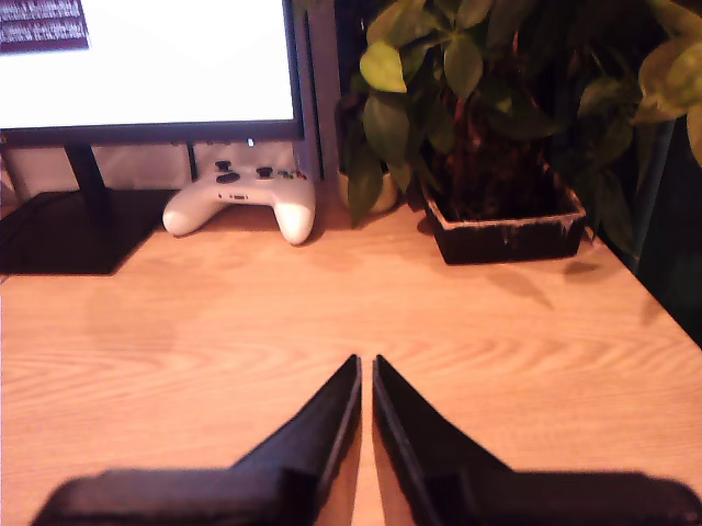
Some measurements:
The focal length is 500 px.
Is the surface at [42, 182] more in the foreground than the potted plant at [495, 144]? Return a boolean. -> false
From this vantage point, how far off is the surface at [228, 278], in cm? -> Estimated at 42.2 centimetres.
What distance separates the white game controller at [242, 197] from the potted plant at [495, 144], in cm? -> ~25.0 centimetres
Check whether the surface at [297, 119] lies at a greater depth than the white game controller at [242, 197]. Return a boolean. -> false
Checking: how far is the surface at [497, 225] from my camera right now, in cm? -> Roughly 41.1 centimetres.
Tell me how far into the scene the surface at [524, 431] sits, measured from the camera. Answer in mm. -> It's about 277 millimetres away.
